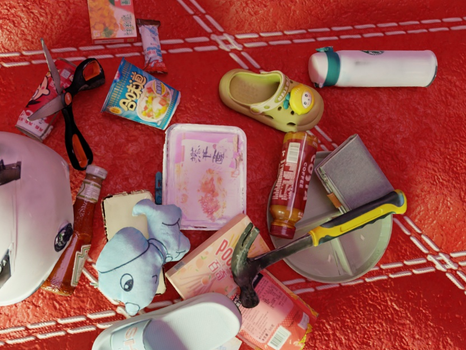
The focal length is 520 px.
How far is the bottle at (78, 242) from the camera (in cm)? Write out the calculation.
Edge pixels: (103, 169), (56, 293)
Actual size across the view ≈ 21.1 cm
Apparent size = √((103 − 56)² + (293 − 169)²) = 133 px
Depth = focal length × actual size / apparent size = 520 × 21.1 / 133 = 82.5 cm
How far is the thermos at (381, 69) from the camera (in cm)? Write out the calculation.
Edge pixels: (308, 66), (437, 66)
Actual size across the view ≈ 23.3 cm
Apparent size = 437 − 308 = 129 px
Depth = focal length × actual size / apparent size = 520 × 23.3 / 129 = 93.9 cm
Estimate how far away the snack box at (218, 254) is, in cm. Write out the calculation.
Edge pixels: (184, 299), (260, 238)
Actual size across the view ≈ 15.3 cm
Apparent size = √((260 − 184)² + (299 − 238)²) = 97 px
Depth = focal length × actual size / apparent size = 520 × 15.3 / 97 = 82.0 cm
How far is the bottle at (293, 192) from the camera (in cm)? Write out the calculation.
Edge pixels: (303, 131), (280, 237)
Actual size across the view ≈ 18.0 cm
Apparent size = √((303 − 280)² + (237 − 131)²) = 108 px
Depth = focal length × actual size / apparent size = 520 × 18.0 / 108 = 86.7 cm
